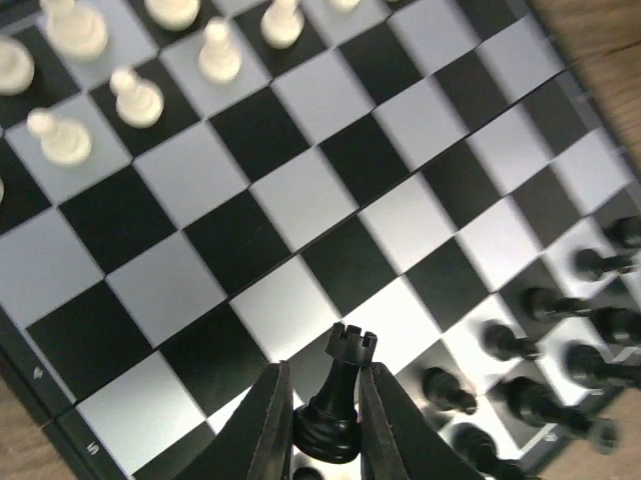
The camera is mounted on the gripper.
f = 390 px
<question>What is the distance between the camera and point (472,195)?</question>
<answer>17 cm.</answer>
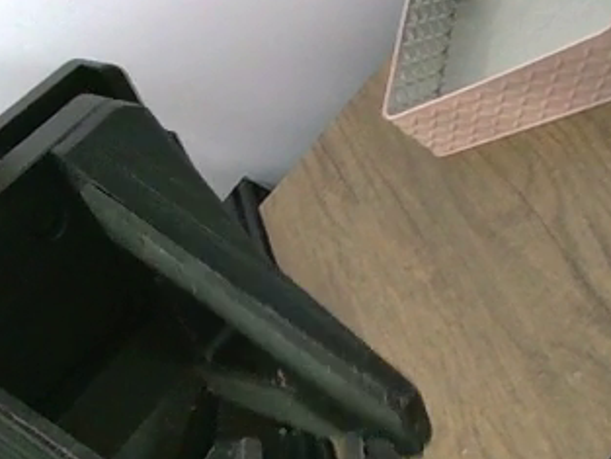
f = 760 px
<question>What is the distance between the camera and point (485,352)?</question>
<answer>41 cm.</answer>
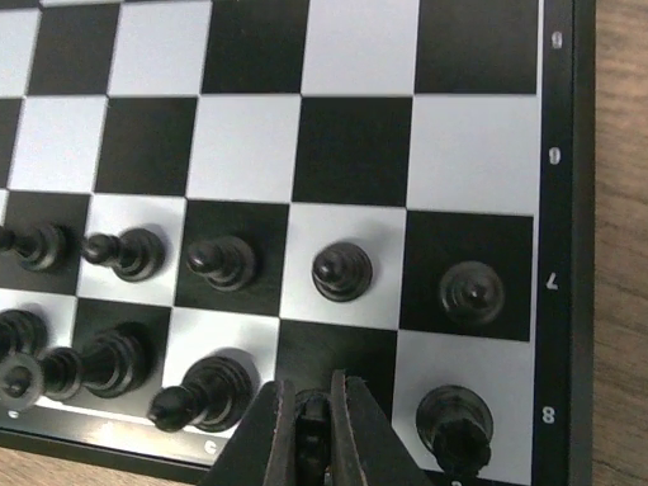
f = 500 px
<question>What is the distance between the camera and point (259,202)?</question>
<answer>14 cm.</answer>
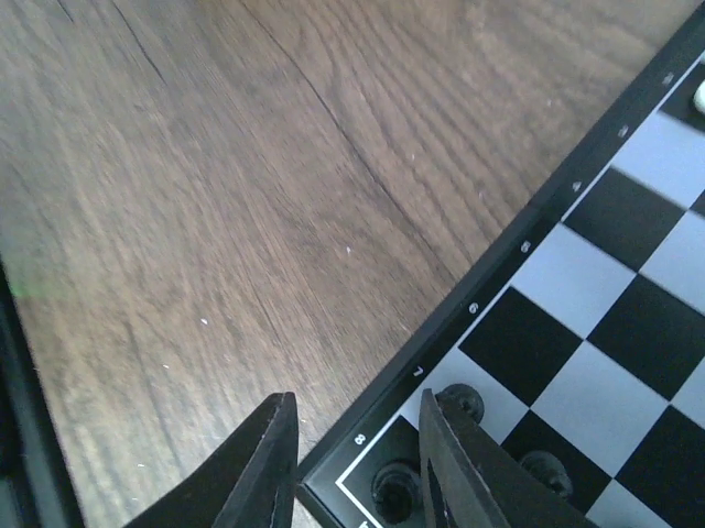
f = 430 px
<question>What is the distance between the camera and point (115,75)?</question>
<answer>25 cm.</answer>
